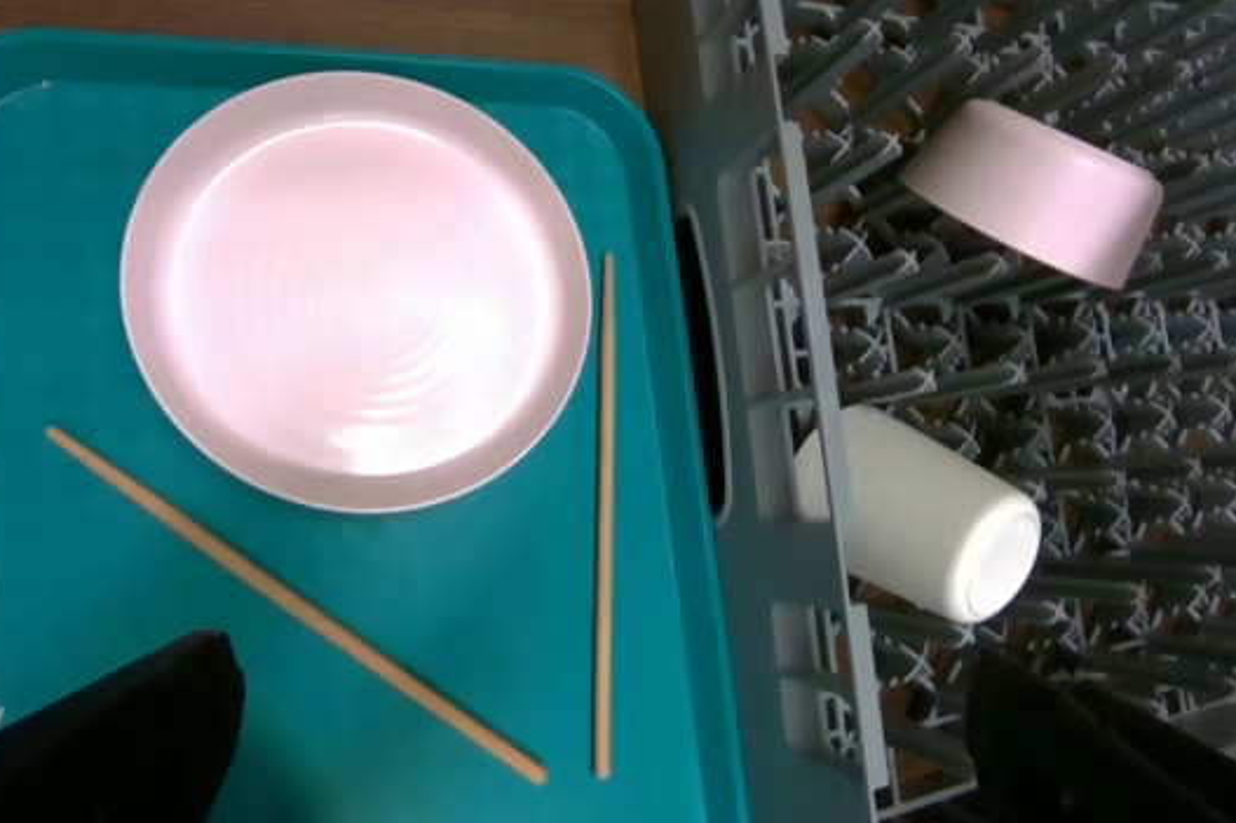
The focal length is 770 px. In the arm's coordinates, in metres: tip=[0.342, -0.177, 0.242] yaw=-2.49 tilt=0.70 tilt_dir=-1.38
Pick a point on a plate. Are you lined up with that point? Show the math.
Plate: at (357, 263)
Spot straight below the gripper: (396, 567)
Error right in the picture: about -0.025 m
Error up in the picture: about 0.129 m
Picture right, in the arm's axes = (cos(yaw), sin(yaw)) = (cos(-2.49), sin(-2.49)) = (-0.795, -0.606)
Picture up, in the arm's axes = (-sin(yaw), cos(yaw)) = (0.606, -0.795)
Move = error right * picture right + error up * picture up = -0.025 * (-0.795, -0.606) + 0.129 * (0.606, -0.795) = (0.098, -0.087) m
New position = tip + move = (0.342, -0.177) + (0.098, -0.087) = (0.440, -0.264) m
Length of the move = sqrt(0.098^2 + (-0.087)^2) = 0.131 m
Lined up (within 0.02 m)? 0.131 >= 0.02, so no
